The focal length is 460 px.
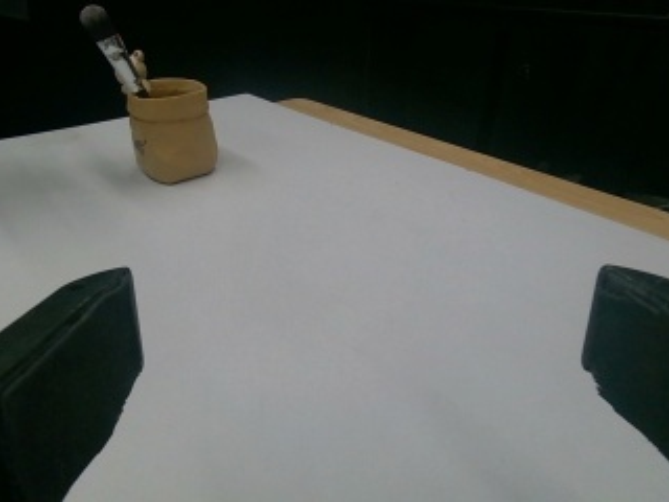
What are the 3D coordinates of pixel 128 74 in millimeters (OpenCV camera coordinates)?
(-180, -155, 390)

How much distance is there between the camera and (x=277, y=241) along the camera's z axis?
0.33m

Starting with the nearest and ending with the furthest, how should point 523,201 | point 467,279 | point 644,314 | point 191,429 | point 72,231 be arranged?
point 644,314 < point 191,429 < point 467,279 < point 72,231 < point 523,201

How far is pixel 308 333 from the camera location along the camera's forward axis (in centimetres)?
25.0

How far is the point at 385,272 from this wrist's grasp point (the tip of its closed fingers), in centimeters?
19.0

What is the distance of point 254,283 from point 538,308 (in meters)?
0.17

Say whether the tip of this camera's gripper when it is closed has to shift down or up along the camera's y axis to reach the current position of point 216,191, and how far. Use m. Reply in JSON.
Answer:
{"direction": "up", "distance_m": 0.060}

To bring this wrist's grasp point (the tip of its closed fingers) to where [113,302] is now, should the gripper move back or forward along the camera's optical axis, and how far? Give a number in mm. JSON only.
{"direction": "back", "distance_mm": 42}

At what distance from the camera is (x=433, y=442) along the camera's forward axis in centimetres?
19.5

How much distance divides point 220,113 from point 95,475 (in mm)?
503

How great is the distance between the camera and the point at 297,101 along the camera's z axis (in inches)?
28.92

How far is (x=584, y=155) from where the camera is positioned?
75.04 inches

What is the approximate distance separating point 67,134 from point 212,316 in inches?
15.72

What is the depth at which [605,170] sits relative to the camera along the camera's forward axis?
1.89 meters

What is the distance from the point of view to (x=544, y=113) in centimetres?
165.8

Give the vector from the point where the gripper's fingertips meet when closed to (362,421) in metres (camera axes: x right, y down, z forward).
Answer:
(0.007, 0.069, 0.090)

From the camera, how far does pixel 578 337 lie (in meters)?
0.25

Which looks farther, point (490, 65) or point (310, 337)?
point (490, 65)

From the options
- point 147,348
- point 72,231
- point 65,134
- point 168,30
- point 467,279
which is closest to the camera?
point 147,348

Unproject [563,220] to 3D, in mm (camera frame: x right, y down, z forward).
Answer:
(181, -24, 365)

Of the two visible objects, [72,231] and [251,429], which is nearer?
[251,429]

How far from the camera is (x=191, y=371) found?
22.5 centimetres

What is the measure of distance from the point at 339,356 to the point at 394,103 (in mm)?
1509

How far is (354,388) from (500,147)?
1560mm

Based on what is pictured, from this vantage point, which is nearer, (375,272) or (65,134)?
(375,272)

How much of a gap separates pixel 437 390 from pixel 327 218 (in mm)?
180

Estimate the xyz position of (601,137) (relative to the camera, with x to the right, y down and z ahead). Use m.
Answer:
(1.060, -0.454, 1.837)
